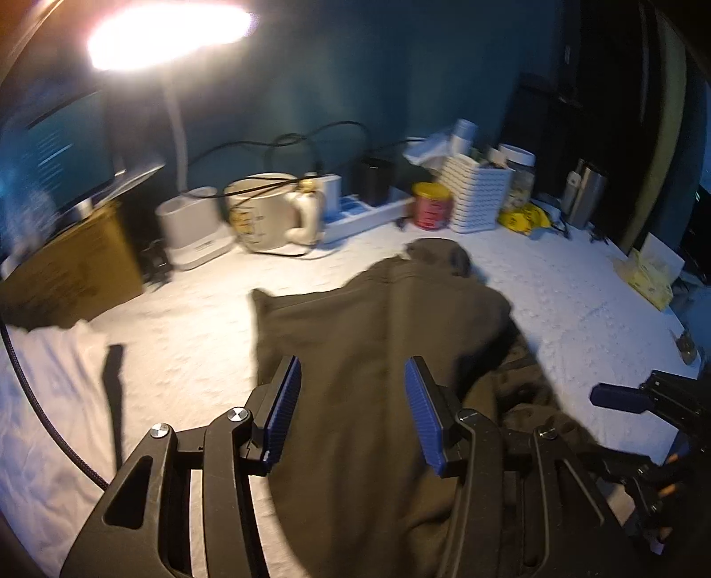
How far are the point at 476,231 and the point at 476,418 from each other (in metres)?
0.408

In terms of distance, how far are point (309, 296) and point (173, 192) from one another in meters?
0.265

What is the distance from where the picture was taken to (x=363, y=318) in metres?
0.249

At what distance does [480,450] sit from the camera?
0.060m

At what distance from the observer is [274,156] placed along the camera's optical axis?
355 millimetres

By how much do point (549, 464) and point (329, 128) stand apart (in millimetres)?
400

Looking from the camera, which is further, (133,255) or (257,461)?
(133,255)

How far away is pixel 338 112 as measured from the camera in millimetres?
312

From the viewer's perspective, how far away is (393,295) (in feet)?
0.852

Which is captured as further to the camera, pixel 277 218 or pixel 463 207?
pixel 463 207

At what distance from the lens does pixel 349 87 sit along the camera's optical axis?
286 mm

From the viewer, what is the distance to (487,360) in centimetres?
19.9

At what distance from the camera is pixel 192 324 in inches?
10.10

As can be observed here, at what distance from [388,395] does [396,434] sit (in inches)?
1.26

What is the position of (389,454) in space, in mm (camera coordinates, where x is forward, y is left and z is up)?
(170, -27, -115)

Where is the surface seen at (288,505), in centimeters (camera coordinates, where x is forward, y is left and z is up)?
(14.3, 4.4, -14.6)

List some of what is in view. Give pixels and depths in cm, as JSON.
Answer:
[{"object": "mug", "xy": [267, 214], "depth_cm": 32.5}, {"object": "worktop", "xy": [200, 329], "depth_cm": 25.3}, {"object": "white basket", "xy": [478, 200], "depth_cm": 37.3}, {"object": "garment", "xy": [378, 347], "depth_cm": 22.9}]
